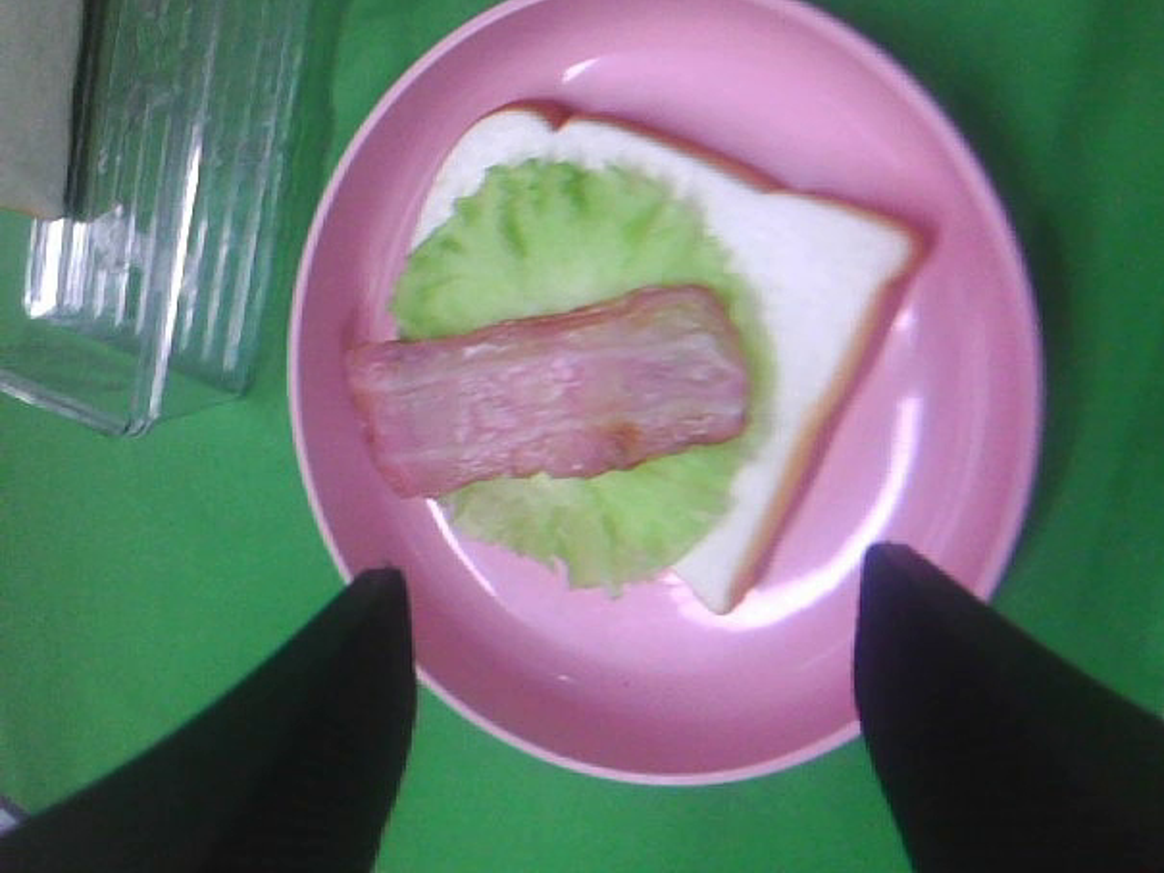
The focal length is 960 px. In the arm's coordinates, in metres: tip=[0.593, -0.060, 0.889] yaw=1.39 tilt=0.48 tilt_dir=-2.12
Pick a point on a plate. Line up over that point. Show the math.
Plate: at (647, 689)
Going straight down, the gripper lands at: (829, 414)
Error right in the picture ~ -0.048 m
Error up in the picture ~ -0.088 m
Picture right, in the arm's axes = (cos(yaw), sin(yaw)) = (cos(1.39), sin(1.39)) = (0.180, 0.984)
Picture up, in the arm's axes = (-sin(yaw), cos(yaw)) = (-0.984, 0.180)
Move = error right * picture right + error up * picture up = -0.048 * (0.180, 0.984) + (-0.088) * (-0.984, 0.180) = (0.078, -0.063) m
Goal = tip + move = (0.593, -0.060) + (0.078, -0.063) = (0.671, -0.123) m
Length of the move = sqrt(0.078**2 + (-0.063)**2) = 0.100 m
Lined up to begin with (within 0.02 m)? 0.100 >= 0.02, so no
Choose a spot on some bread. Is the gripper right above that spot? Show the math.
Bread: at (818, 258)
Going straight down, the gripper lands at: (829, 414)
Error right in the picture ~ -0.004 m
Error up in the picture ~ 0.037 m
Picture right, in the arm's axes = (cos(yaw), sin(yaw)) = (cos(1.39), sin(1.39)) = (0.180, 0.984)
Picture up, in the arm's axes = (-sin(yaw), cos(yaw)) = (-0.984, 0.180)
Move = error right * picture right + error up * picture up = -0.004 * (0.180, 0.984) + 0.037 * (-0.984, 0.180) = (-0.037, 0.003) m
Goal = tip + move = (0.593, -0.060) + (-0.037, 0.003) = (0.556, -0.057) m
Length of the move = sqrt((-0.037)**2 + 0.003**2) = 0.037 m
Lined up (within 0.02 m)? 0.037 >= 0.02, so no
